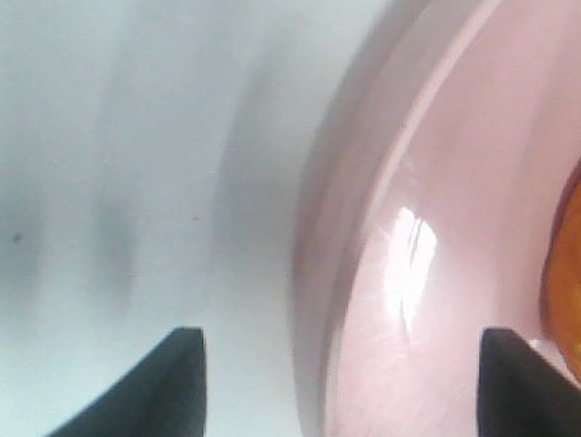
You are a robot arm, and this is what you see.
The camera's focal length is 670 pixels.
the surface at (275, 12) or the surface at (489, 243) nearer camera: surface at (275, 12)
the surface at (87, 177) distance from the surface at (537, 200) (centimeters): 13
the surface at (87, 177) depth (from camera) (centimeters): 13
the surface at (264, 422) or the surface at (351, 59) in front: surface at (351, 59)
